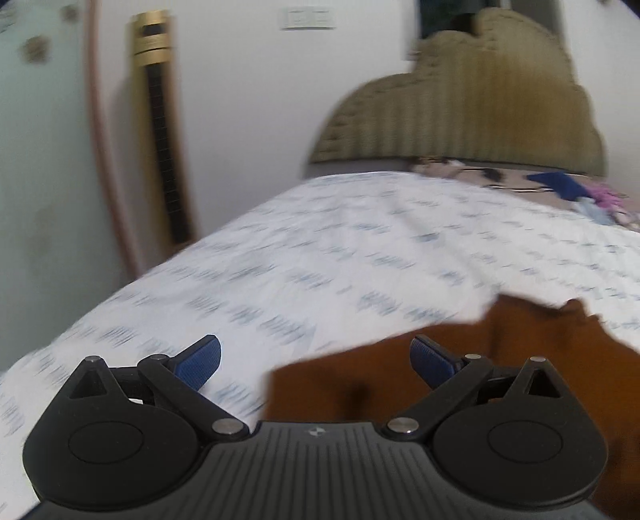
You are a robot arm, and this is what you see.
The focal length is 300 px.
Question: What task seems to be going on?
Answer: Handling a garment on a bed

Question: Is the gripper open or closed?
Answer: The gripper is open.

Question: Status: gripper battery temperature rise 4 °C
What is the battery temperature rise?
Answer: The battery temperature rise is 4 °C.

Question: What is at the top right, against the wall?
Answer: It is a padded olive headboard with a scalloped top.

Question: What depth would a depth sensor at the camera report for the padded olive headboard near (460, 116)? (in cm)
Answer: Around 96.6 centimetres

